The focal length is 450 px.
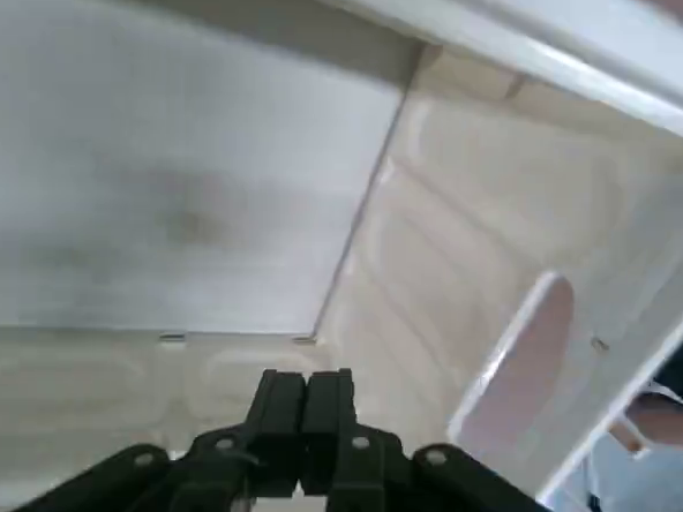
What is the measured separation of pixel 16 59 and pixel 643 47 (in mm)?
252

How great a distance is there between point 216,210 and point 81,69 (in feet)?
0.342

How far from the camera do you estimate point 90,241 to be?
0.874 feet

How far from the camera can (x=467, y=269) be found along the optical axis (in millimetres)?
247

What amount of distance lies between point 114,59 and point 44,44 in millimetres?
30

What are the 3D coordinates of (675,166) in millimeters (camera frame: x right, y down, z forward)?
(120, -32, 160)

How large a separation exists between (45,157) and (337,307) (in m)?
0.221

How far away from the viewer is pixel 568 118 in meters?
0.199

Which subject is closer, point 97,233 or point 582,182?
point 582,182

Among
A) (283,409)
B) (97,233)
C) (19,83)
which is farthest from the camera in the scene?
(97,233)

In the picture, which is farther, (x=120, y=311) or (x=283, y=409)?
(x=120, y=311)

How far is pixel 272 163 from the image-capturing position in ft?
0.921

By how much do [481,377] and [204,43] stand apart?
0.752 feet

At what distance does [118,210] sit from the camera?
26.3cm

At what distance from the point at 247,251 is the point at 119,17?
0.154 meters

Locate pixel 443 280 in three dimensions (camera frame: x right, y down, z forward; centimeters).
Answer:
(6.0, 1.5, 26.3)

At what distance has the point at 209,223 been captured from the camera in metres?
0.287

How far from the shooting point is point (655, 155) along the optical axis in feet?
0.546

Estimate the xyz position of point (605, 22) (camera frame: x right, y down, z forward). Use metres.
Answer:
(0.051, -0.045, 0.086)

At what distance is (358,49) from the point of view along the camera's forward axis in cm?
26.1

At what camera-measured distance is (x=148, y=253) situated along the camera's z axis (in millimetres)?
283

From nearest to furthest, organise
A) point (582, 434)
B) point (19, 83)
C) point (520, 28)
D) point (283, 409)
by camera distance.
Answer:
1. point (520, 28)
2. point (283, 409)
3. point (582, 434)
4. point (19, 83)

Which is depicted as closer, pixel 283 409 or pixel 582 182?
pixel 283 409
